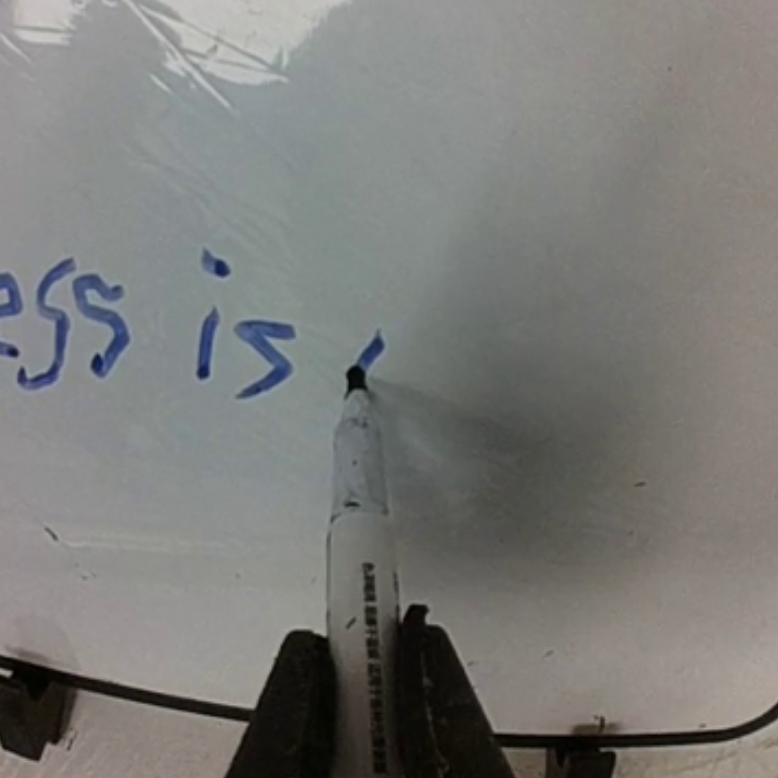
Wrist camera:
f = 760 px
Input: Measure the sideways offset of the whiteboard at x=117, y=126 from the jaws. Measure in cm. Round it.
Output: 4 centimetres left or so.
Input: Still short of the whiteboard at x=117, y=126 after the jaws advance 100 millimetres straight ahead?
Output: No
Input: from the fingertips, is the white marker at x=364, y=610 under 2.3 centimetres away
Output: Yes
